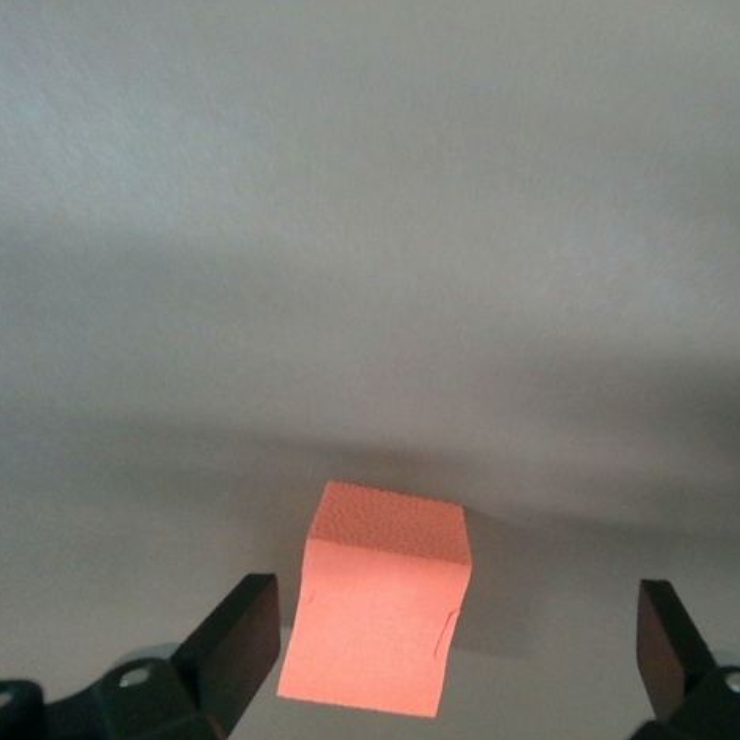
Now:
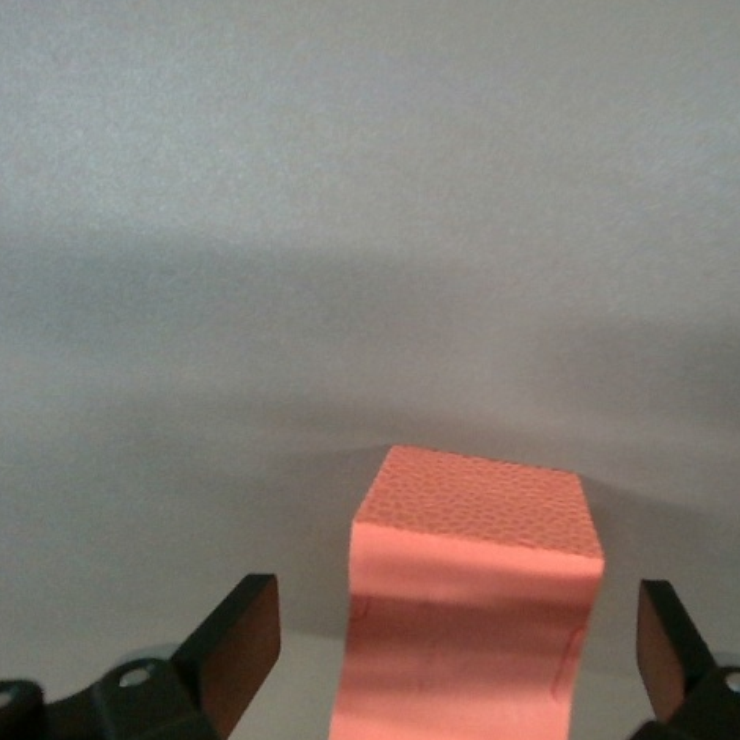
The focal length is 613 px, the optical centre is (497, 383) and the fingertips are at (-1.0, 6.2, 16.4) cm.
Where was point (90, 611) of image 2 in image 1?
[68, 604]
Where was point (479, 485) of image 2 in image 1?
[391, 513]
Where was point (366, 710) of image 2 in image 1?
[306, 670]
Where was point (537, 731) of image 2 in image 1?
[422, 684]
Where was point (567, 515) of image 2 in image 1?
[451, 535]
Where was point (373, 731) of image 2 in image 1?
[311, 685]
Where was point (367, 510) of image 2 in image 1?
[316, 530]
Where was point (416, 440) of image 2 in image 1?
[346, 476]
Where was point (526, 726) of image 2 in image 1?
[415, 681]
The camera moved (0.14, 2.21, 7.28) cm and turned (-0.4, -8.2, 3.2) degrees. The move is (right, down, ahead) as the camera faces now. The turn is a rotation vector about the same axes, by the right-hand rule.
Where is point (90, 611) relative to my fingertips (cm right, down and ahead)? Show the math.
In image 1: (68, 604)
Lens distortion: small
With the camera's turn undone = (68, 604) rotated by (0.4, 8.2, -3.2) degrees = (200, 601)
Shift in x = 200 - 90 = 110 px
Pixels from centre = 200 - 497 = -297 px
Depth = (focal length · move right - pixels from centre · move ahead) / shift = (613 · 0.14 - (-297) · 7.28) / 110 = (85.82 - (-2162.16)) / 110 = 2247.98 / 110 = 20.4 cm
Right of the camera ≈ -13.7 cm
Down from the camera ≈ 7.8 cm
From the fingertips = (right, down, depth) - fingertips = (-13.7, 7.8, 20.4) - (-1.0, 6.2, 16.4) = (-12.7, 1.6, 4.0) cm
Would the fingertips close on that exact spot? no
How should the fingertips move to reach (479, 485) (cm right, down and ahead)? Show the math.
In image 1: (391, 513)
Lens distortion: small
With the camera's turn undone = (391, 513) rotated by (0.4, 8.2, -3.2) degrees = (487, 510)
Shift in y = 510 - 485 = 25 px
Pixels from centre = 510 - 383 = 127 px
Depth = (focal length · move down - pixels from centre · move ahead) / shift = (613 · 2.21 - 127 · 7.28) / 25 = (1354.73 - 924.56) / 25 = 430.17 / 25 = 17.2 cm
Right of the camera = (x - centre x) · depth / focal length = (479 - 497) · 17.2 / 613 = -0.5 cm
Down from the camera = (y - centre y) · depth / focal length = (485 - 383) · 17.2 / 613 = 2.9 cm
From the fingertips = (right, down, depth) - fingertips = (-0.5, 2.9, 17.2) - (-1.0, 6.2, 16.4) = (0.5, -3.3, 0.8) cm
Would the fingertips close on that exact spot? no
